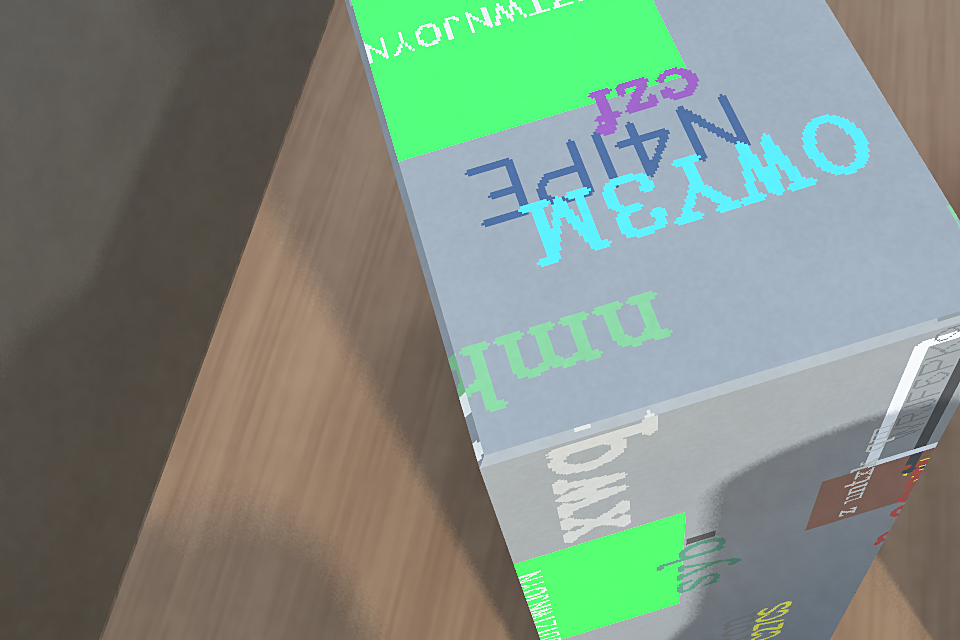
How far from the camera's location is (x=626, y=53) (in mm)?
130

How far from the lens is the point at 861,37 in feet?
1.388

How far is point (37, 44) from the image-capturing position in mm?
489

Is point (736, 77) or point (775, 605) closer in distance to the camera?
point (736, 77)

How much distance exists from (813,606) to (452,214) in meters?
0.112

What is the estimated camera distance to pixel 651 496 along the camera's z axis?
0.127 meters

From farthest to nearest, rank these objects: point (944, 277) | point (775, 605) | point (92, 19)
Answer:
point (92, 19) → point (775, 605) → point (944, 277)

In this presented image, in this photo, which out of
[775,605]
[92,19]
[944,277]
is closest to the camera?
[944,277]

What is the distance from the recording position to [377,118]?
0.436 metres

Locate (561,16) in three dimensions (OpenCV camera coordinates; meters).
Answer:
(0.010, -0.037, 0.135)

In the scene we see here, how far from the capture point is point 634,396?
0.109 meters

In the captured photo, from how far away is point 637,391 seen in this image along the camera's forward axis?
109mm

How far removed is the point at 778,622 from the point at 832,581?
1.9 cm

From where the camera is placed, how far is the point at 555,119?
127 millimetres

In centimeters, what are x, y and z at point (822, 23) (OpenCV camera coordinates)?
(3.9, -3.4, 12.9)

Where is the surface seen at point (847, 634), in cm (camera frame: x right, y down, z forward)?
(10.4, 8.9, 31.7)

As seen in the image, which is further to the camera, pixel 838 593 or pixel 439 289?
pixel 838 593

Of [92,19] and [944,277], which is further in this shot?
[92,19]

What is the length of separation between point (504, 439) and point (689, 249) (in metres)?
0.028

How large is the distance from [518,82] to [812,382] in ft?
0.158

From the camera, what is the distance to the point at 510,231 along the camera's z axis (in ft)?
0.394

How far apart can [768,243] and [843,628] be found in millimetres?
236

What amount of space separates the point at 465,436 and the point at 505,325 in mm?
252
